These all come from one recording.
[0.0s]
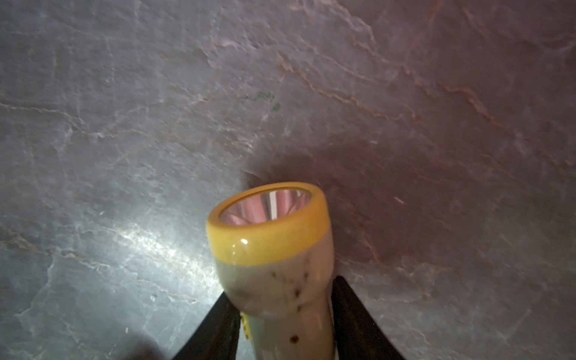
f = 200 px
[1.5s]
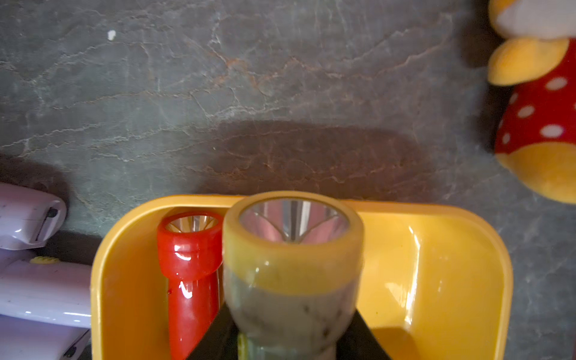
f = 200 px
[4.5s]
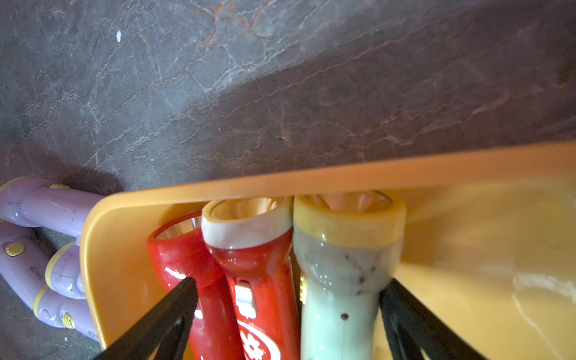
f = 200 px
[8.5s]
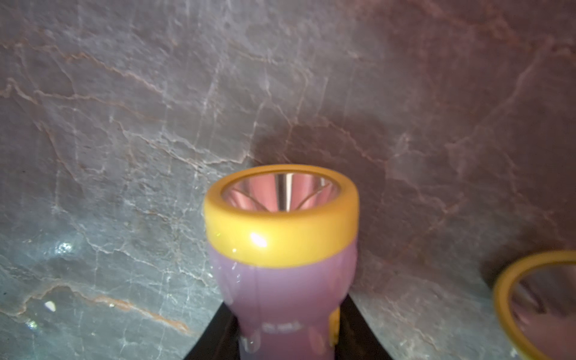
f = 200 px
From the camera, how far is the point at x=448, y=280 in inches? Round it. 4 inches
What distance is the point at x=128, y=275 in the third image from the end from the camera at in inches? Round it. 5 inches
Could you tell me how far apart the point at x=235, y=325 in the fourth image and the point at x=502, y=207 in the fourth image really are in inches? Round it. 4 inches
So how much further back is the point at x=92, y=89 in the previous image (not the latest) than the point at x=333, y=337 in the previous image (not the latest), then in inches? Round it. 4 inches
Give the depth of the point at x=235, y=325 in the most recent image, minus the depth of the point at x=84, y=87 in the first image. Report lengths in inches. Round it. -1 inch
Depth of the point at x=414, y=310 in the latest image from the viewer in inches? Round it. 4 inches
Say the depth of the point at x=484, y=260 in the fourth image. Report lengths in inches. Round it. 3 inches
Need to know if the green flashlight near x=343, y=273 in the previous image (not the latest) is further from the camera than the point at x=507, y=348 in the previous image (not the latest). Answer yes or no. no
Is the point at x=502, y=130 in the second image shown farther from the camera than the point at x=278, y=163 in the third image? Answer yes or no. yes
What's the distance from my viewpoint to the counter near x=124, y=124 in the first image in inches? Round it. 4 inches
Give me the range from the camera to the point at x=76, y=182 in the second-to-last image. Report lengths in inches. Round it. 8 inches
